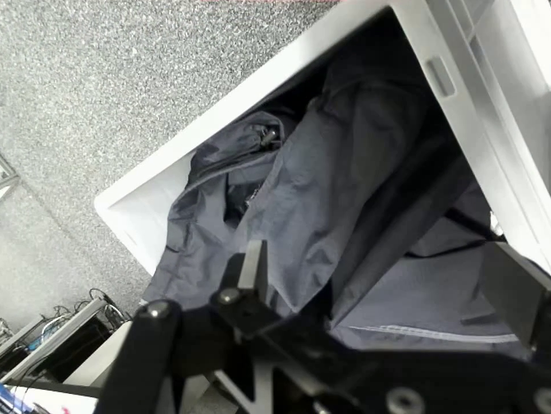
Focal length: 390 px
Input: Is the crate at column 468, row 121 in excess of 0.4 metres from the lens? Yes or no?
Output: no
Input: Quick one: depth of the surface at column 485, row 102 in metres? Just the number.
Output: 0.18
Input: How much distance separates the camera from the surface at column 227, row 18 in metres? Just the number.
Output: 1.07
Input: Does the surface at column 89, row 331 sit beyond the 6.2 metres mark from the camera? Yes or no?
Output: no
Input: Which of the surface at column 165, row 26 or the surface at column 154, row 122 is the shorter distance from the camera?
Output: surface at column 165, row 26
